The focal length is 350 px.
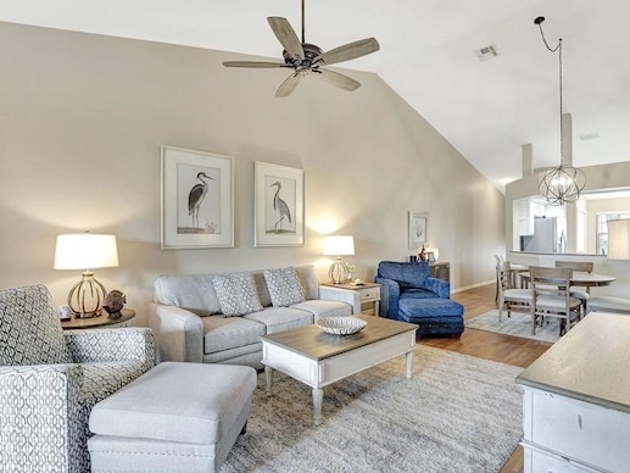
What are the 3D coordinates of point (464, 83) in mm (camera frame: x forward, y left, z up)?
(5419, -2336, 2368)

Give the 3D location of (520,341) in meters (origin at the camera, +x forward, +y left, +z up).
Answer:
(4.06, -2.46, -1.26)

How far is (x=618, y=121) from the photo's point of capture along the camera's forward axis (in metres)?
5.67

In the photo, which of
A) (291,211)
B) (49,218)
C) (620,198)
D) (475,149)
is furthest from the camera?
(620,198)

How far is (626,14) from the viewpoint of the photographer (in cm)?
372

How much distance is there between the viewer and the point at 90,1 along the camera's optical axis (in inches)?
107

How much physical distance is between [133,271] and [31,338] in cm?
141

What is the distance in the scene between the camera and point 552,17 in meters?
3.86

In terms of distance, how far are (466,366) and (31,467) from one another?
3215mm

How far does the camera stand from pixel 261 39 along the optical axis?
367 cm

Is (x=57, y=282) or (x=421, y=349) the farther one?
(x=421, y=349)

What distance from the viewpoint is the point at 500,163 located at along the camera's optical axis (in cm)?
795

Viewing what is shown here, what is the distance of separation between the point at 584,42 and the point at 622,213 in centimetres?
730

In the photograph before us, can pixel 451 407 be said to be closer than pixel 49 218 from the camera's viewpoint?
Yes

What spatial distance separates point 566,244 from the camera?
24.9 ft

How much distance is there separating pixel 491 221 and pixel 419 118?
161 inches

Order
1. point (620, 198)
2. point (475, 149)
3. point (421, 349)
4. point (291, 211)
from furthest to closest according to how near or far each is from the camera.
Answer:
point (620, 198)
point (475, 149)
point (291, 211)
point (421, 349)

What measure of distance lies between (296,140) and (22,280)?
126 inches

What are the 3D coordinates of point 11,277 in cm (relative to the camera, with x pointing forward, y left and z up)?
(282, 237, -32)

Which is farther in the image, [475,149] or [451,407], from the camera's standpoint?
[475,149]

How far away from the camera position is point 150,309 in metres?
3.32

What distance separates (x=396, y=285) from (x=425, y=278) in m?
0.56

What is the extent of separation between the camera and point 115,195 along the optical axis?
3304 millimetres
